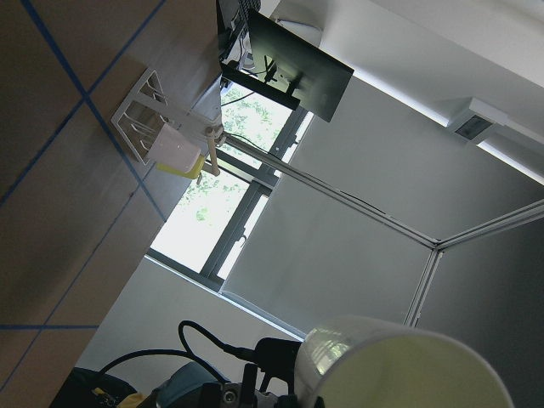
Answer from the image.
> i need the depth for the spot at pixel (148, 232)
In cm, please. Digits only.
125.6
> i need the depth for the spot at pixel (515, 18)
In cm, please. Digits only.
219.8
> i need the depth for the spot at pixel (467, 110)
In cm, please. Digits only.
243.4
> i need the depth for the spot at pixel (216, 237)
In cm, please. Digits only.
282.4
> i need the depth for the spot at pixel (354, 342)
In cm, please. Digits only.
20.4
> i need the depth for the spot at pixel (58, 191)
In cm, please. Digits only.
68.4
